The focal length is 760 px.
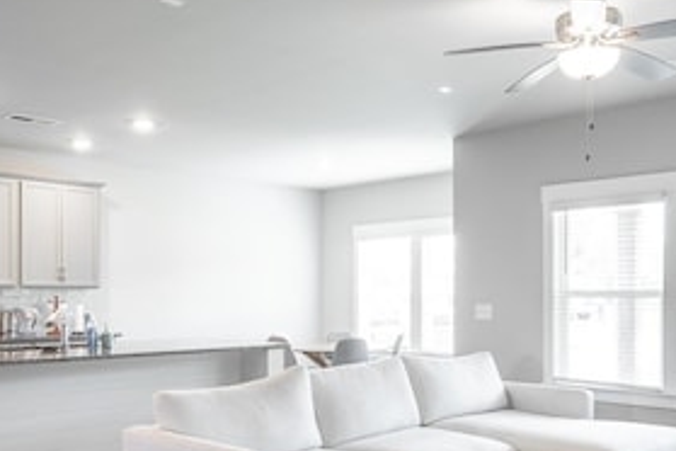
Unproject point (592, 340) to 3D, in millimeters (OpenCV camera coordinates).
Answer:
(2020, 923, 5975)

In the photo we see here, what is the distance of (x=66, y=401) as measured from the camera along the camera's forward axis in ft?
16.6

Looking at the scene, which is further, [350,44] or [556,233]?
[556,233]

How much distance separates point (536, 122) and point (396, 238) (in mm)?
3308

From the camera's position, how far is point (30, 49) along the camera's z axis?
4590 mm

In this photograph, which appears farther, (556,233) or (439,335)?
(439,335)

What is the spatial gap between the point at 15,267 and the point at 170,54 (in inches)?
137

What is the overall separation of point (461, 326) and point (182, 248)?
11.7 ft

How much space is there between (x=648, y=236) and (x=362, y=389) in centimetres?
268

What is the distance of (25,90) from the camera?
5501 mm

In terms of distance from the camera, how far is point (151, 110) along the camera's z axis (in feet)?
19.9

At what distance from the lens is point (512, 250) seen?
6.47 m

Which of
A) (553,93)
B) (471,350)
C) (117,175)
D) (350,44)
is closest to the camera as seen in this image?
(350,44)

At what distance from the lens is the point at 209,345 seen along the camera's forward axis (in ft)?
17.8

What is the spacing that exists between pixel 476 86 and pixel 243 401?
2754 mm

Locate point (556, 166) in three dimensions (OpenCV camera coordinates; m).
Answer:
(1.78, -0.47, 6.25)

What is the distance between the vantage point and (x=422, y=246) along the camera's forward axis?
9.13 meters

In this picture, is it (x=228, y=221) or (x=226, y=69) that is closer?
(x=226, y=69)

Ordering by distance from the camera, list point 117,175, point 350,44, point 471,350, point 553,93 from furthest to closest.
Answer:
point 117,175
point 471,350
point 553,93
point 350,44

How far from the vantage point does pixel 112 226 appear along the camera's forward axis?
26.9 ft

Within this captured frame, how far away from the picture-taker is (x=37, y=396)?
491 centimetres

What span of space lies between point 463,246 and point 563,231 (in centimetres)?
93

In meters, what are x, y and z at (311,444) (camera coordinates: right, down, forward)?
(-0.14, 1.19, 4.05)
